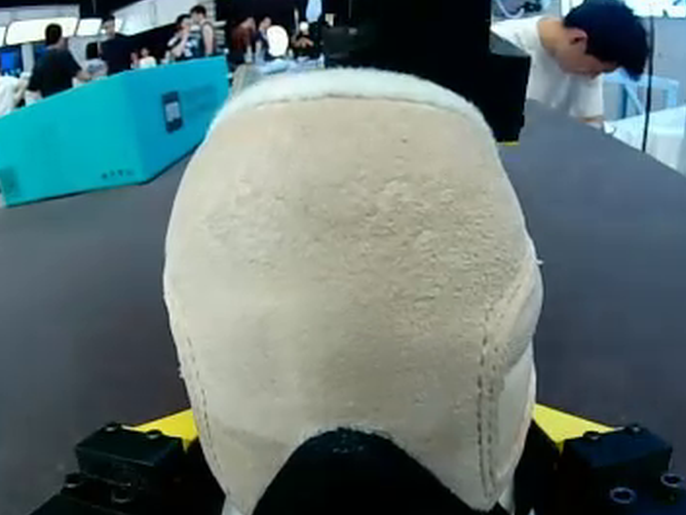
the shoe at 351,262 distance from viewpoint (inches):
2.3
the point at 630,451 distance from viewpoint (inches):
2.4
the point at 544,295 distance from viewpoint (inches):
8.0
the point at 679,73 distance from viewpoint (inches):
56.4
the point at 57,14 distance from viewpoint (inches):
193.2
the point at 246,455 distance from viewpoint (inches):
2.6
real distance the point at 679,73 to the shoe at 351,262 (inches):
94.0
